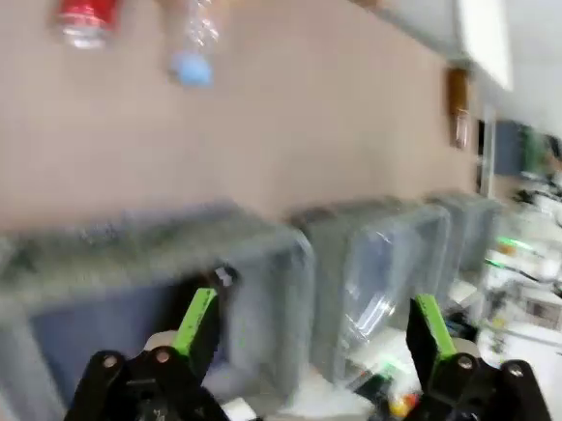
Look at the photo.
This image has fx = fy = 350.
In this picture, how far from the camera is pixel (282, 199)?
441 mm.
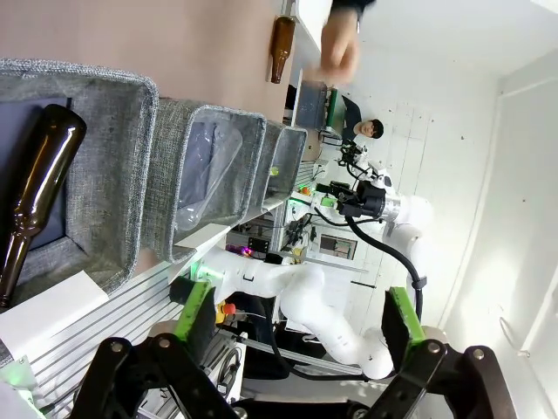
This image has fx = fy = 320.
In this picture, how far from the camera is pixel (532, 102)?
2318 mm.
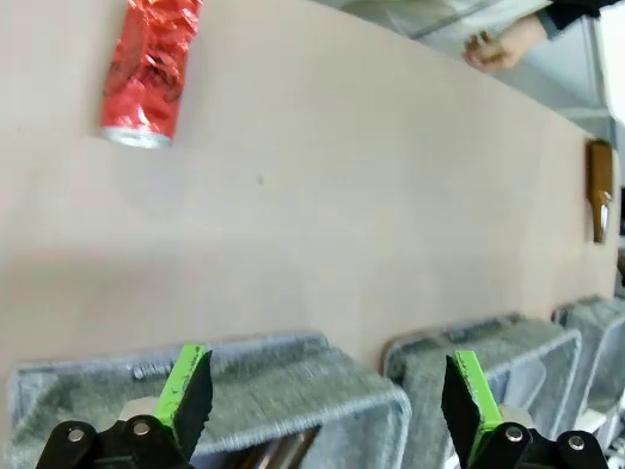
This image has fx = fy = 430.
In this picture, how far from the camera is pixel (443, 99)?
465 mm.
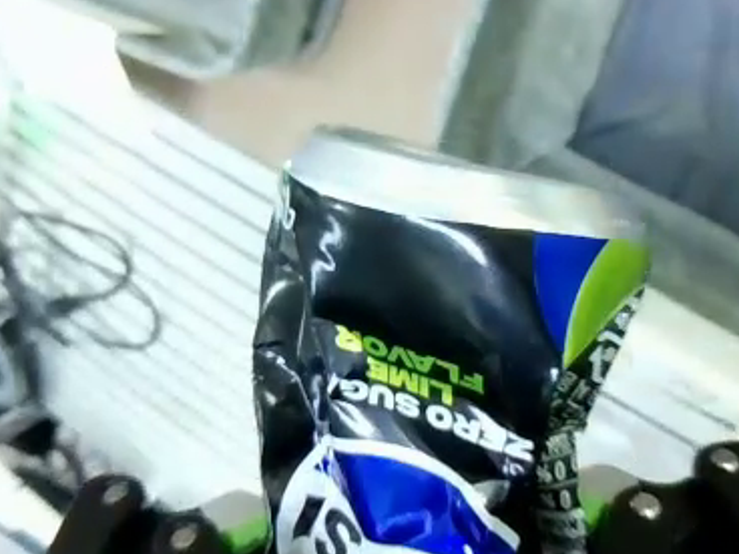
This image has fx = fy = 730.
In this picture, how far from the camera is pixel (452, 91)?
271 mm.
